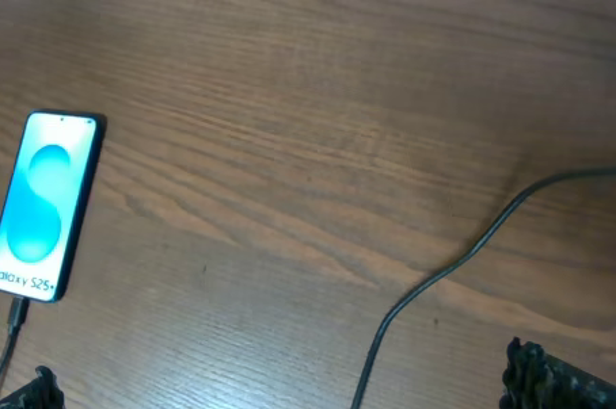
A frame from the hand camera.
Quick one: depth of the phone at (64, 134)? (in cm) About 36.7 cm
